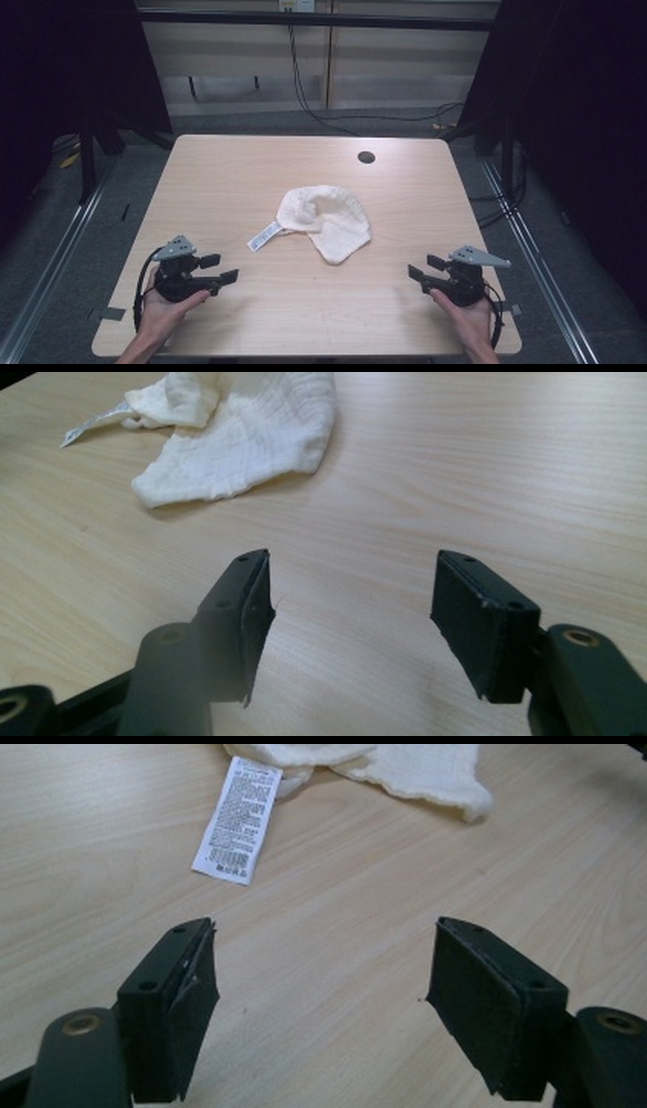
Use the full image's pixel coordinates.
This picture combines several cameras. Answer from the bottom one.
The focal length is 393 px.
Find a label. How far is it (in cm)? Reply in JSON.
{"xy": [237, 816], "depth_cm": 20.7}
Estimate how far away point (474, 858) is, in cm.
25.0
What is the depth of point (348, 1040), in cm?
15.8
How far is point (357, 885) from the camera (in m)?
0.210
